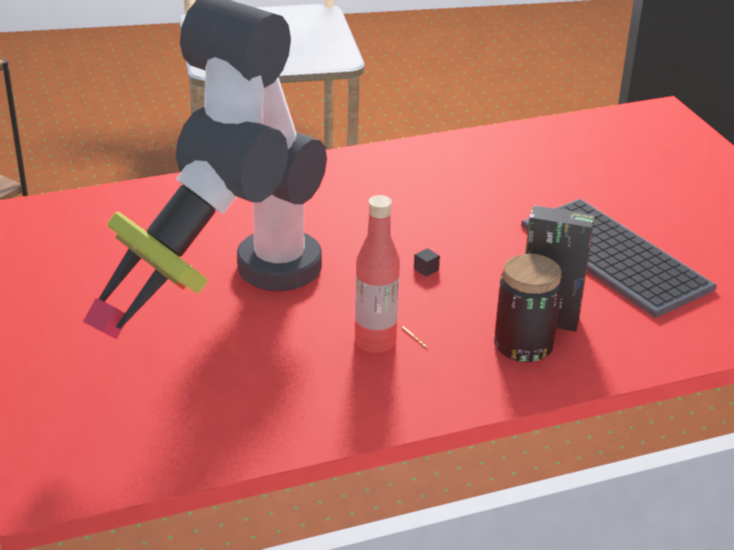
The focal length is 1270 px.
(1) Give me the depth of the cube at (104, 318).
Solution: 1.61 m
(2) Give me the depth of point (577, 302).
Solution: 1.81 m
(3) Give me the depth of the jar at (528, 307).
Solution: 1.72 m
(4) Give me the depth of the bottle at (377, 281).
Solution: 1.72 m
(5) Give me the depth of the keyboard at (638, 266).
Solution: 1.95 m
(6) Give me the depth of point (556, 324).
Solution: 1.77 m
